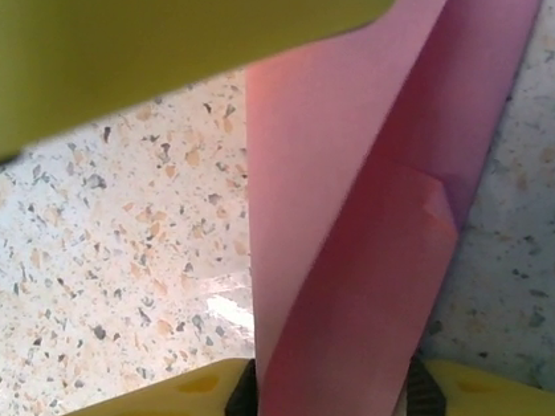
<question>What is the separation between the fingertips and the paper seen at (372, 119) in centimetres? Round it.</question>
<answer>5 cm</answer>
